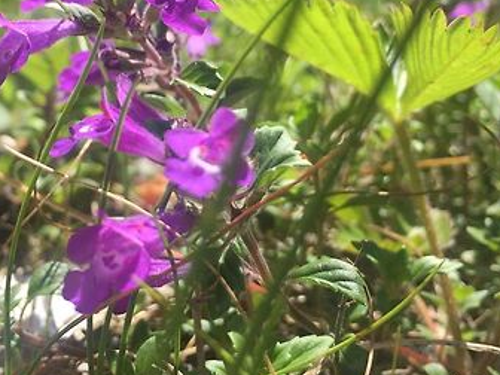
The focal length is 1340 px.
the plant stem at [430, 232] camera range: 0.219 m
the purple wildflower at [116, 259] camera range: 0.170 m
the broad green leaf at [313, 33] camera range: 0.211 m
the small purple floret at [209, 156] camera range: 0.168 m
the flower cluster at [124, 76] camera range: 0.186 m
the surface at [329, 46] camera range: 0.211 m
